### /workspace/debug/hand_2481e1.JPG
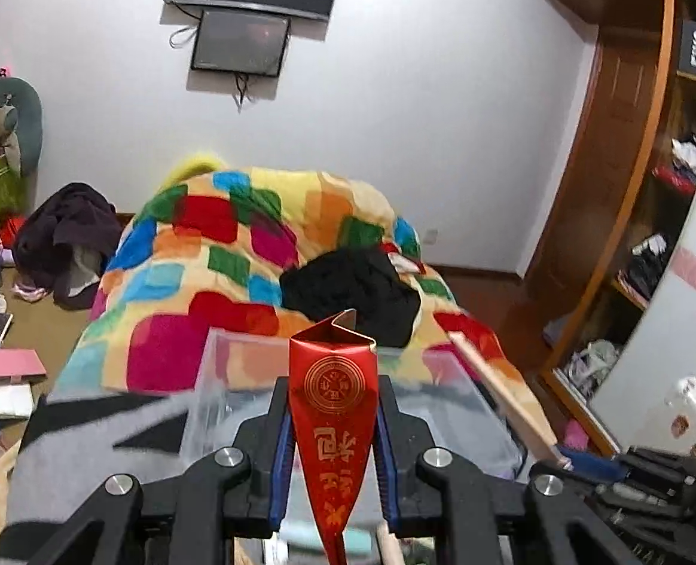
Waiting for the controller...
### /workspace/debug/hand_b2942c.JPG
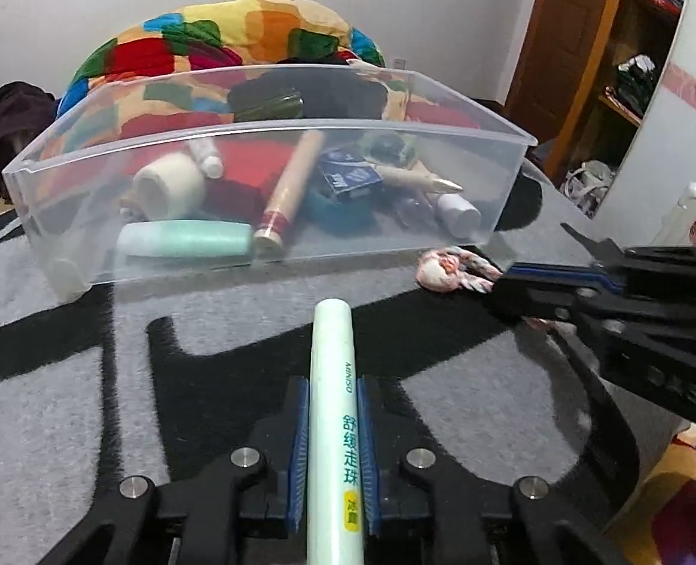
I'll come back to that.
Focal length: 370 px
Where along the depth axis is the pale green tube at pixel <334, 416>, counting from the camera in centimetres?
10 centimetres, roughly.
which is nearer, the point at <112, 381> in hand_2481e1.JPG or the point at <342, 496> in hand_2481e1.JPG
It looks like the point at <342, 496> in hand_2481e1.JPG is nearer.
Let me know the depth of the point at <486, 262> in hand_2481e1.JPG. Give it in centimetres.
Its depth is about 245 centimetres.
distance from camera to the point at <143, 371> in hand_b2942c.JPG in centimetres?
It's roughly 13 centimetres from the lens.
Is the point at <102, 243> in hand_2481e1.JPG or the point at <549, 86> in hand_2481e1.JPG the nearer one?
The closer one is the point at <102, 243> in hand_2481e1.JPG.
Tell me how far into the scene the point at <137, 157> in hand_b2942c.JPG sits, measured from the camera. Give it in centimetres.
About 12 centimetres.
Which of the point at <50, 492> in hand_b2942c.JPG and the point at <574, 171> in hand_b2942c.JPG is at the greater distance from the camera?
Probably the point at <574, 171> in hand_b2942c.JPG.
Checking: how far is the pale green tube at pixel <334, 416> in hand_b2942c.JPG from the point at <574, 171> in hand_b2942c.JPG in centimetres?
About 167 centimetres, straight-line.
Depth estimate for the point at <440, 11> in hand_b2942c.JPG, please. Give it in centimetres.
Estimated at 160 centimetres.
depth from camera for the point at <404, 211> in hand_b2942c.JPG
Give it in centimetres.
Looks like 18 centimetres.
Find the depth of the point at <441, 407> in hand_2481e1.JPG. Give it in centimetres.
About 39 centimetres.
